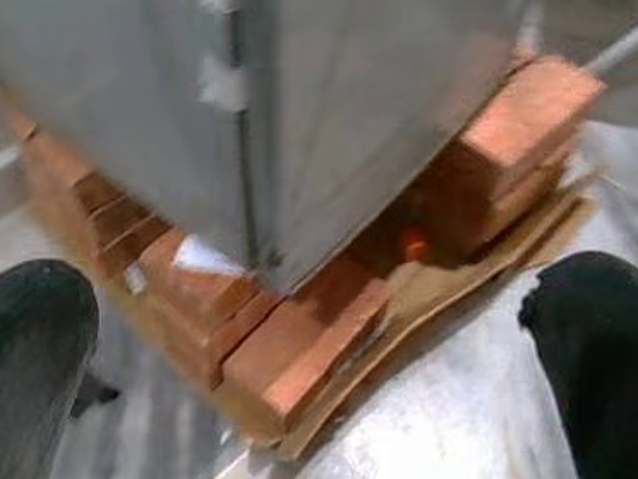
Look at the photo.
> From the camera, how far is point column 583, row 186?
101.1 cm
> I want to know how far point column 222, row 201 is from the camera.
58.3 cm
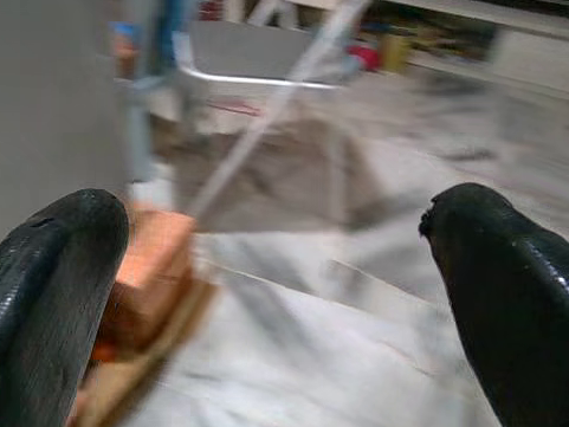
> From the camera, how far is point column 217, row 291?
107.1 cm
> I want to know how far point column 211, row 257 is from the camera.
114.7 cm
